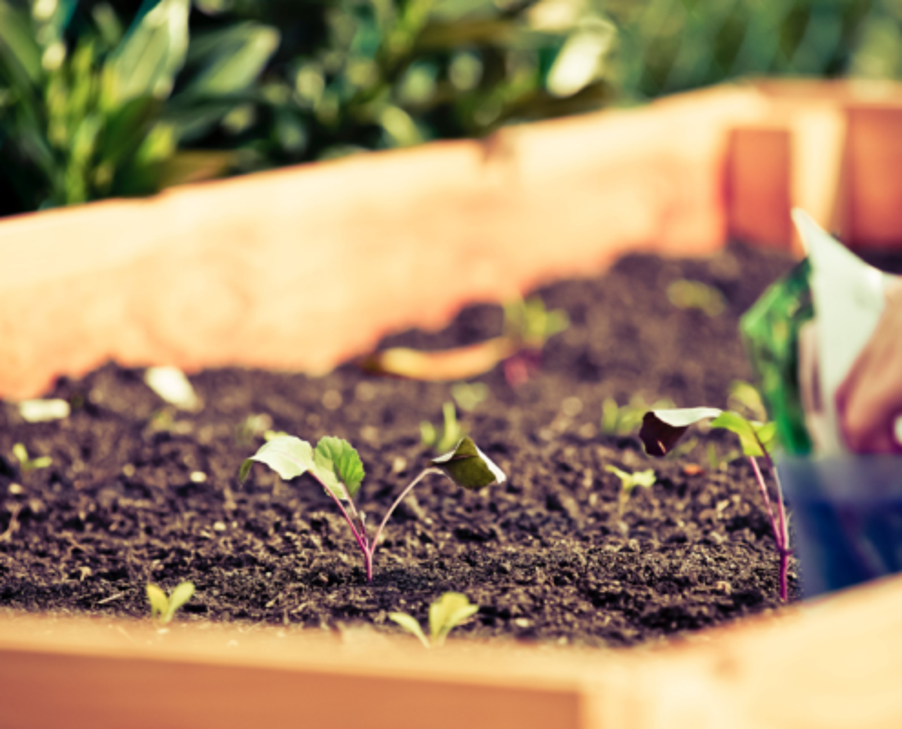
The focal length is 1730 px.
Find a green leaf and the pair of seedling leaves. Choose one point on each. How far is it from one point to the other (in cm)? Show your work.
Green leaf: at (230, 59), depth ≈ 130.9 cm
Pair of seedling leaves: at (350, 465), depth ≈ 74.9 cm
Difference across the image ≈ 30.2 cm
Depth difference = 130.9 - 74.9 = 56.0 cm
Straight-line distance = √(difference across the image² + depth difference²) = √(30.2² + 56.0²) = 63.6 cm
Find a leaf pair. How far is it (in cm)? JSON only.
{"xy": [680, 420], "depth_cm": 71.9}
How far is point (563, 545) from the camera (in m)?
0.792
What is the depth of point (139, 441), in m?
0.970
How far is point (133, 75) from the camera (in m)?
1.212
